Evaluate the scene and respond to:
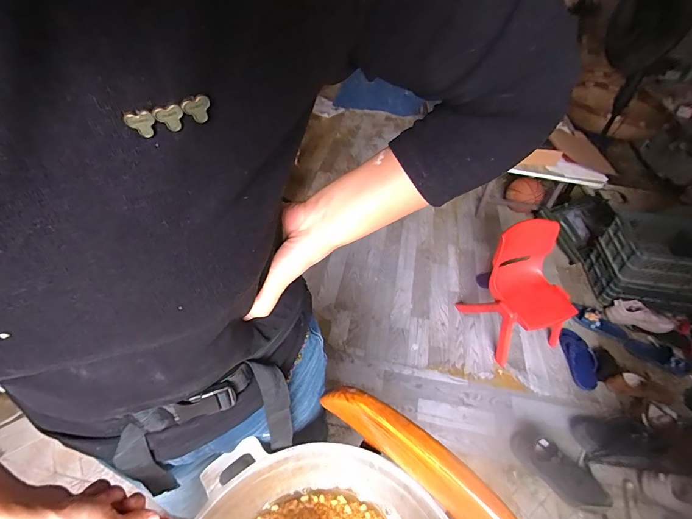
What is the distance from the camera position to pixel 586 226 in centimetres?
201.9

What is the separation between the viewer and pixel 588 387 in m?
1.412

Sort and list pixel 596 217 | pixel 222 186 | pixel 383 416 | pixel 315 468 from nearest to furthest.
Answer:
1. pixel 222 186
2. pixel 383 416
3. pixel 315 468
4. pixel 596 217

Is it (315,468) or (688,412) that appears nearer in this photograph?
(315,468)

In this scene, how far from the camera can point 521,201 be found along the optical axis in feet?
7.102

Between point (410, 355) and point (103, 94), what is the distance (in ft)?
4.825

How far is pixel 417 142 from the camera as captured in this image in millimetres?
306

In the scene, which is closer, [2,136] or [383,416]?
[2,136]

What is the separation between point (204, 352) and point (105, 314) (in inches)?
4.48

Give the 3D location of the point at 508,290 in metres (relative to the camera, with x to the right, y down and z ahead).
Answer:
(0.629, 0.119, 1.374)

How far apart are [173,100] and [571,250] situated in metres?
2.164

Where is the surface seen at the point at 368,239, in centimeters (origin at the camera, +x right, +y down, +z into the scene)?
(12.9, -11.5, 199.6)

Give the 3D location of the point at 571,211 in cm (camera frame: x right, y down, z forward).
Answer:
(132.9, -28.2, 208.8)

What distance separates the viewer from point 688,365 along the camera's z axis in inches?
55.53

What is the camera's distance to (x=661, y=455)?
45.18 inches

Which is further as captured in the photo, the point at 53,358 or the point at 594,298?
the point at 594,298

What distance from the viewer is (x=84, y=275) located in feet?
0.589

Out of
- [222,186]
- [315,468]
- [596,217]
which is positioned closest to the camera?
[222,186]

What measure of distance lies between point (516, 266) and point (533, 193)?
82.1 cm

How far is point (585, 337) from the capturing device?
157.9cm

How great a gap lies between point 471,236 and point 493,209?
12.49 inches

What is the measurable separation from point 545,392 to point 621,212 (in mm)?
1263

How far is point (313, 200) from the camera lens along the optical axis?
33.9 centimetres
